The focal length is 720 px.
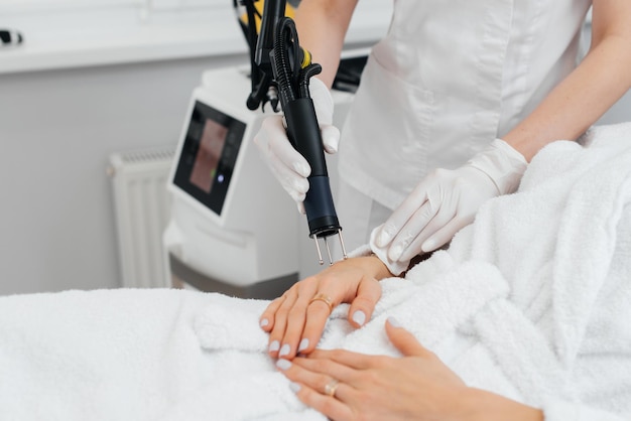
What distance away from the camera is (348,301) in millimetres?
925

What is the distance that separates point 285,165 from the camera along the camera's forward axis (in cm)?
102

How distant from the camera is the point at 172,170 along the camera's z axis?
1.73 m

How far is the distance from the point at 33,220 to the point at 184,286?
1.84 ft

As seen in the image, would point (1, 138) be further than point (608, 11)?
Yes

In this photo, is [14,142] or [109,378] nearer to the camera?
[109,378]

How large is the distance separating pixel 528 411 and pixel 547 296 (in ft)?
0.49

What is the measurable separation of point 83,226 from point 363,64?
93cm

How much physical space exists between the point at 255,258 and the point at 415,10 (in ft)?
2.07

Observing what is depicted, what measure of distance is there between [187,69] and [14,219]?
24.8 inches

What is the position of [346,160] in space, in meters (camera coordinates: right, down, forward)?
(0.06, -0.10, 1.42)

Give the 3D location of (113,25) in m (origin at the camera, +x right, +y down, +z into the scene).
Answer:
(-0.57, -0.52, 2.03)

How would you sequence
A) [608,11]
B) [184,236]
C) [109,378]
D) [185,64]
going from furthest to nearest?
[185,64]
[184,236]
[608,11]
[109,378]

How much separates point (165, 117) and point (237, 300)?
1.18 m

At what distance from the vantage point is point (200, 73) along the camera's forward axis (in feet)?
6.69

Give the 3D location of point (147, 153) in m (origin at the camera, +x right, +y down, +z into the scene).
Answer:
(-0.47, -0.16, 2.04)

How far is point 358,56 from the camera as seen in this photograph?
5.87ft

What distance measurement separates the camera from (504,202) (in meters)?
0.92

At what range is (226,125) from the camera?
159 cm

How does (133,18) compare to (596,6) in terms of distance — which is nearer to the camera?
(596,6)

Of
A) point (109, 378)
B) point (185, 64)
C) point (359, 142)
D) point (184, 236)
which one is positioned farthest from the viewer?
point (185, 64)

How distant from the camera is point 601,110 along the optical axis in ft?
3.66

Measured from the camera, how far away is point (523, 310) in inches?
32.0
